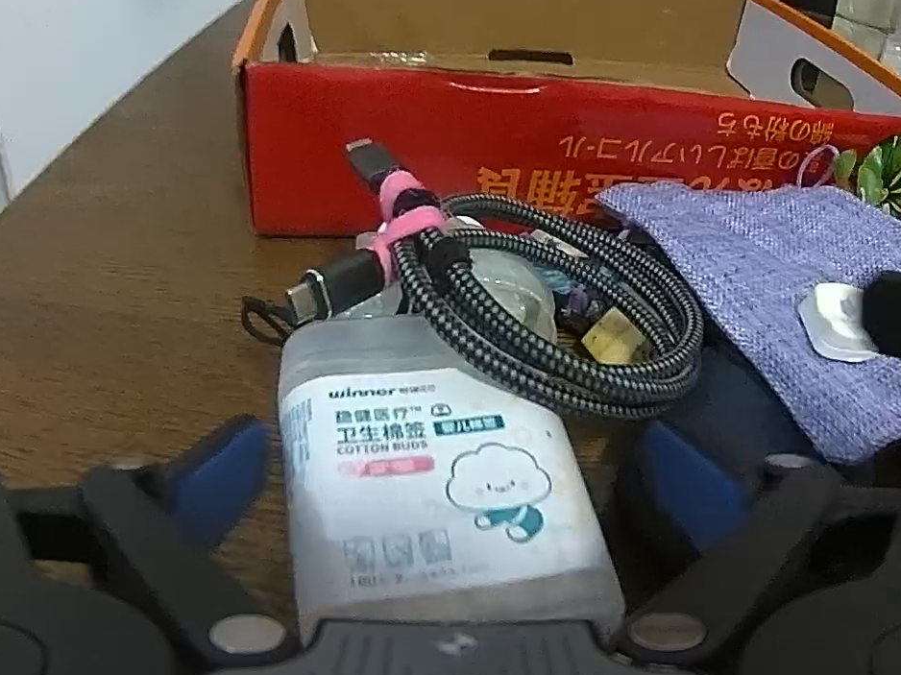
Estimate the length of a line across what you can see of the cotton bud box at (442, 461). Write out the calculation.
Physical size ≈ 5.9 cm
Endpoints: (283, 466), (573, 457)
Apparent size = sqrt((573 - 283)^2 + (466 - 457)^2) = 290 px
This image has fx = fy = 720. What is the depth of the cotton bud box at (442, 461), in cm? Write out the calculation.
Depth = focal length * physical size / apparent size = 720 * 5.9 / 290 = 14.6 cm
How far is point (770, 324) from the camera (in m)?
0.192
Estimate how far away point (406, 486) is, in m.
0.134
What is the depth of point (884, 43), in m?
0.545
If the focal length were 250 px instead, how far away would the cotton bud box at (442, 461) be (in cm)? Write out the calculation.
Depth = focal length * physical size / apparent size = 250 * 5.9 / 290 = 5.1 cm
